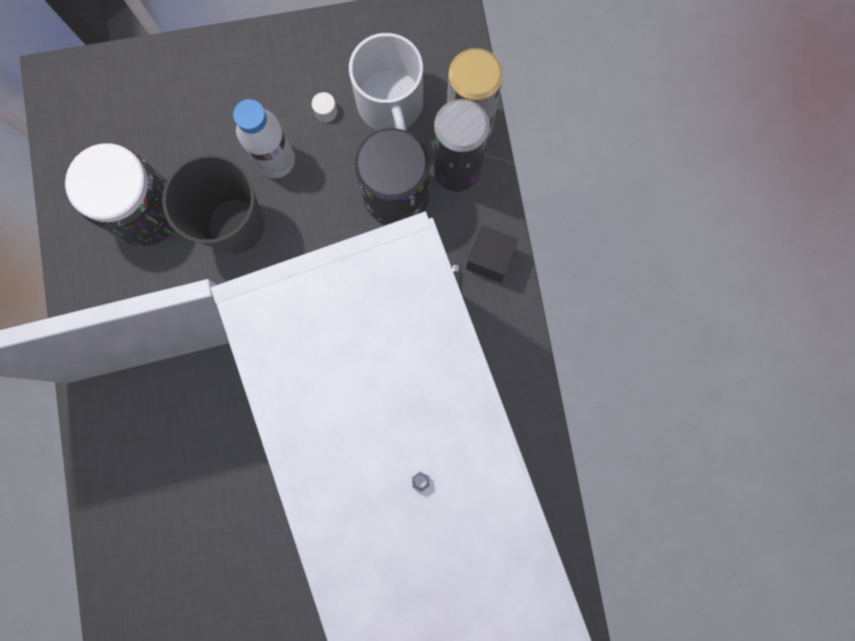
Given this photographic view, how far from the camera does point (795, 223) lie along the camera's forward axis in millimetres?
1761

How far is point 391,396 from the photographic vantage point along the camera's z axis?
22.32 inches

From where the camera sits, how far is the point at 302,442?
1.845 ft

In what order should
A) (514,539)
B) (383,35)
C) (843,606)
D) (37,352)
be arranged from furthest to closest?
(843,606) → (383,35) → (37,352) → (514,539)

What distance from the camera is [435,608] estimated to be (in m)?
0.546

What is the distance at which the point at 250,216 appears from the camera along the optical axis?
732 millimetres

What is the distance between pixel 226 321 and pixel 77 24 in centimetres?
145.7

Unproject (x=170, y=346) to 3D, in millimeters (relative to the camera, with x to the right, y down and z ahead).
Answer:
(-260, 27, 745)

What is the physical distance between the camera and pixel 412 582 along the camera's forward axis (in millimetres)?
548

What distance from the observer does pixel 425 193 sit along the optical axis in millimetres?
773

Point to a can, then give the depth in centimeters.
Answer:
[393, 174], 72.5 centimeters

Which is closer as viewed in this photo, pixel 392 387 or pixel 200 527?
pixel 392 387

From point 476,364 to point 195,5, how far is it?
5.351 feet

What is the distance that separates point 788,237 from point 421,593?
1.540 m

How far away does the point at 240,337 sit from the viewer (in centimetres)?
57.3

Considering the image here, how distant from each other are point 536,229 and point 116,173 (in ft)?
3.875

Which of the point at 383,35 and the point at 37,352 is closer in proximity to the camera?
the point at 37,352

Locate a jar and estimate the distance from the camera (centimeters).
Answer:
(118, 194), 72.4 centimeters

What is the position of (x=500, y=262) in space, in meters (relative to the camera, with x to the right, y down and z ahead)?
(0.077, -0.062, 0.782)
